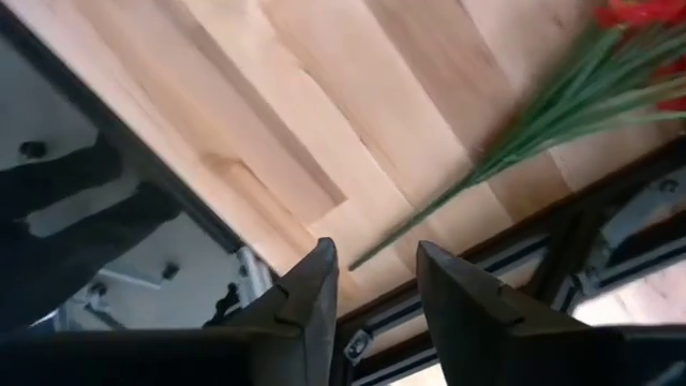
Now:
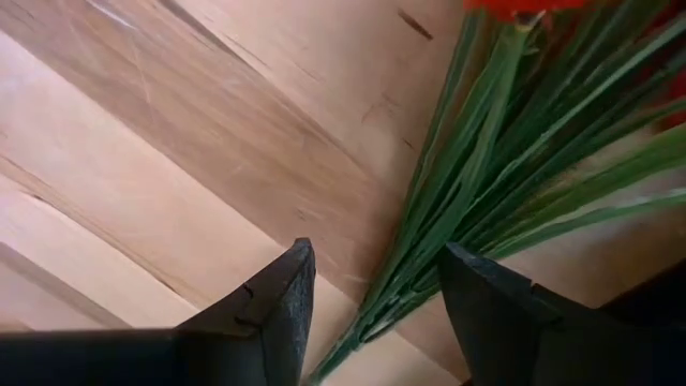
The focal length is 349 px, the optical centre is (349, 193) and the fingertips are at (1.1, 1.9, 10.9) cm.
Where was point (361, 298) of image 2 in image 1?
[476, 160]
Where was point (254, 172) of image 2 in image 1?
[450, 77]
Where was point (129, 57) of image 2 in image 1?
out of view
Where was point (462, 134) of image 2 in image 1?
[570, 72]
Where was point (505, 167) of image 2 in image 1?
[586, 92]
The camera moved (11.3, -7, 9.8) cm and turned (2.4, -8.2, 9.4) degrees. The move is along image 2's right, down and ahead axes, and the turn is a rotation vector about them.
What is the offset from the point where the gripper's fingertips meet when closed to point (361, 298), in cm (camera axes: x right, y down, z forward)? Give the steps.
In image 1: (476, 160)
Lens distortion: small
Without the rotation = (476, 160) rotated by (-2.4, 8.2, -9.4) degrees = (529, 147)
Shift in x = 529 − 361 = 168 px
Pixels from centre = 529 − 349 = 180 px
Depth = (focal length × move right − pixels from centre × move ahead) ÷ shift = (349 × 11.3 − 180 × 9.8) ÷ 168 = (3943.7 − 1764) ÷ 168 = 2179.7 ÷ 168 = 13.0 cm
Right of the camera = (x − centre x) × depth ÷ focal length = (361 − 349) × 13.0 ÷ 349 = 0.4 cm
Down from the camera = (y − centre y) × depth ÷ focal length = (298 − 193) × 13.0 ÷ 349 = 3.9 cm
From the fingertips = (right, down, depth) − fingertips = (0.4, 3.9, 13.0) − (1.1, 1.9, 10.9) = (-0.7, 2.0, 2.1) cm
If I closed now, would that point be between the fingertips? no
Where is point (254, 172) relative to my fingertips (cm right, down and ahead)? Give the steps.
In image 1: (450, 77)
Lens distortion: small
Without the rotation = (450, 77) rotated by (-2.4, 8.2, -9.4) degrees = (484, 68)
Shift in x = 484 − 254 = 230 px
Pixels from centre = 484 − 349 = 135 px
Depth = (focal length × move right − pixels from centre × move ahead) ÷ shift = (349 × 11.3 − 135 × 9.8) ÷ 230 = (3943.7 − 1323) ÷ 230 = 2620.7 ÷ 230 = 11.4 cm
Right of the camera = (x − centre x) × depth ÷ focal length = (254 − 349) × 11.4 ÷ 349 = -3.1 cm
Down from the camera = (y − centre y) × depth ÷ focal length = (172 − 193) × 11.4 ÷ 349 = -0.7 cm
From the fingertips = (right, down, depth) − fingertips = (-3.1, -0.7, 11.4) − (1.1, 1.9, 10.9) = (-4.2, -2.6, 0.5) cm
If I closed now, would that point be between the fingertips? no
